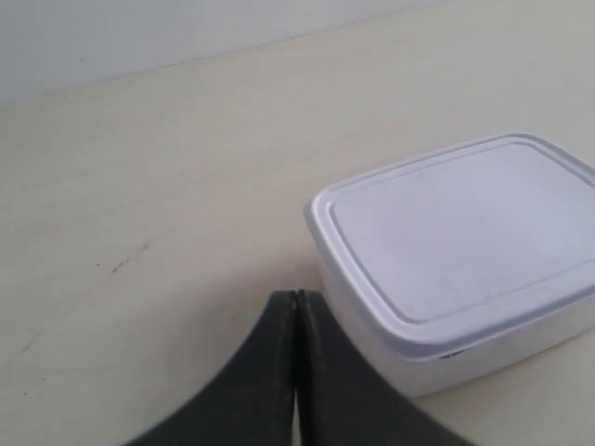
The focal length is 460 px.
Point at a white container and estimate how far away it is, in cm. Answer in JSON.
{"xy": [457, 250], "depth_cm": 25.8}
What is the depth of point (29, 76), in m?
0.582
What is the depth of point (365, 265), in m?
0.257
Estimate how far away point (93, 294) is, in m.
0.338
